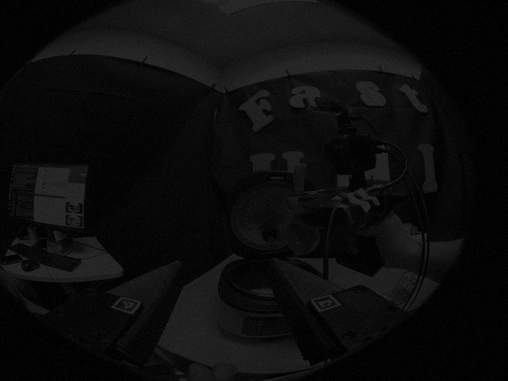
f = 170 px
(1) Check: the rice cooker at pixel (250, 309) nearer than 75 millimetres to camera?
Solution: no
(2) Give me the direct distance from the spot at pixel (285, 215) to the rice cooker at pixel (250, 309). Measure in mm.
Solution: 249
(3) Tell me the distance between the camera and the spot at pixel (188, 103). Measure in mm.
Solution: 915
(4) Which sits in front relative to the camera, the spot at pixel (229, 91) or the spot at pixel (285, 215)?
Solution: spot at pixel (285, 215)
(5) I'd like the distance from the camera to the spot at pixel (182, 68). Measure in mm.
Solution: 1197
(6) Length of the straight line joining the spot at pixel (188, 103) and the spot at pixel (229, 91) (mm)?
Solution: 405
